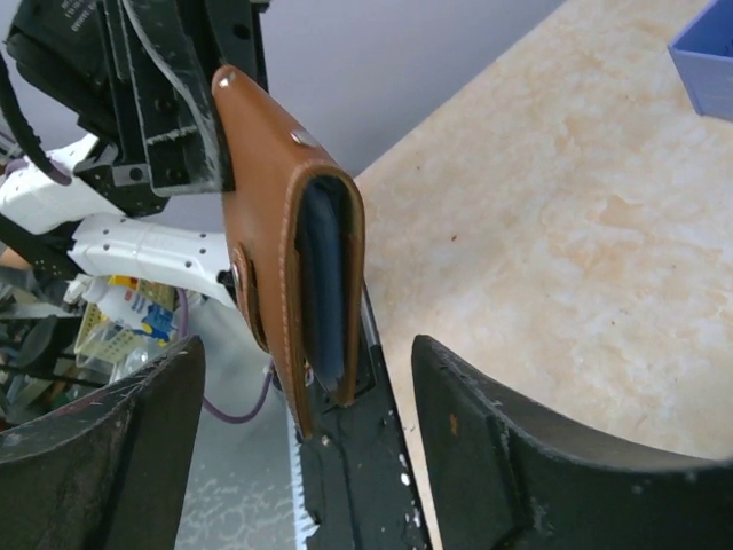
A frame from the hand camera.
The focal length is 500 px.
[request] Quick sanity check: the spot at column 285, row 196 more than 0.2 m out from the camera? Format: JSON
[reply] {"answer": false}
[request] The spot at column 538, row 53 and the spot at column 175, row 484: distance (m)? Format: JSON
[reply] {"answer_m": 0.630}
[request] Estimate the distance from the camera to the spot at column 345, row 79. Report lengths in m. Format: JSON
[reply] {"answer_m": 0.684}
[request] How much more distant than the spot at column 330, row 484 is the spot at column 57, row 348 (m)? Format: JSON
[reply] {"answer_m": 1.870}
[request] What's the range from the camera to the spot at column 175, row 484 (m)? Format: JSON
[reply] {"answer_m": 0.112}
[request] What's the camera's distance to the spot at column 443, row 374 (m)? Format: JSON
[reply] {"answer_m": 0.116}
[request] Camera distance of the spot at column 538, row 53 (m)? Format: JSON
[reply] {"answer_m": 0.602}
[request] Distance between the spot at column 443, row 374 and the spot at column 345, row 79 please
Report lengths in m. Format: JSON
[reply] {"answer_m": 0.640}
